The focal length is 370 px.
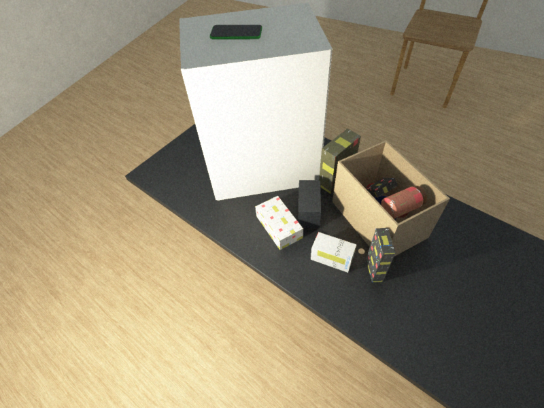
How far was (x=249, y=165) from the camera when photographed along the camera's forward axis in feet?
4.273

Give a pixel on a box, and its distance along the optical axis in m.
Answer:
(380, 254), 1.065 m

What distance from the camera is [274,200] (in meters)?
1.329

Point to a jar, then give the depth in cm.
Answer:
(404, 201), 110.7 cm

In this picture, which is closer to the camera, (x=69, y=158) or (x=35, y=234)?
(x=35, y=234)

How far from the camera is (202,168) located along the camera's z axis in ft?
5.017

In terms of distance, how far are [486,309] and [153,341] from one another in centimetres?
137.6

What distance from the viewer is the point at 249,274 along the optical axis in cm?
188.5

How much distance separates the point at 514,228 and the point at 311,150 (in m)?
0.766

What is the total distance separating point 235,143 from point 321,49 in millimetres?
399

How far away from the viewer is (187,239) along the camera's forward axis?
2.035 m

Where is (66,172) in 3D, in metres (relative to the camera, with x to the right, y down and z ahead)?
(-1.345, -0.207, 2.394)

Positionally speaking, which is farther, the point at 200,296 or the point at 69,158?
the point at 69,158

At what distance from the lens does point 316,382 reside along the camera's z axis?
5.116ft

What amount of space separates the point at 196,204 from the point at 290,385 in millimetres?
868

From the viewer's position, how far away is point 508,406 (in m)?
0.956

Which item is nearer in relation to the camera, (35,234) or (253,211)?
(253,211)

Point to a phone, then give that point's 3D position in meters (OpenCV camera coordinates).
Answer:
(236,32), at (-0.105, -0.503, 1.069)

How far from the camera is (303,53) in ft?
3.278

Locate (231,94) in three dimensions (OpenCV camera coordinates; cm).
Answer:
(-11.8, -31.7, 106.2)
